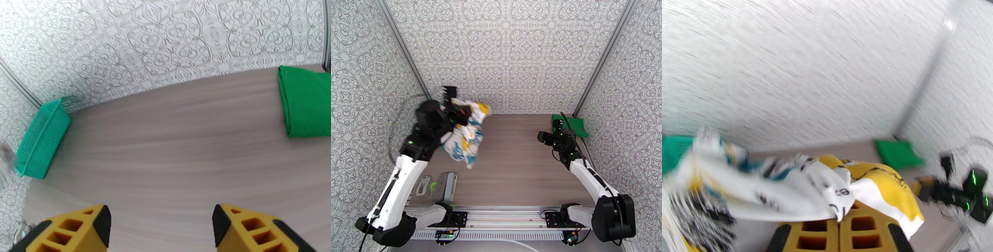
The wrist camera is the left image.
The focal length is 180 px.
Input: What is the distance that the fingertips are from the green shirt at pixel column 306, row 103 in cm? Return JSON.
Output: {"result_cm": 31.7}
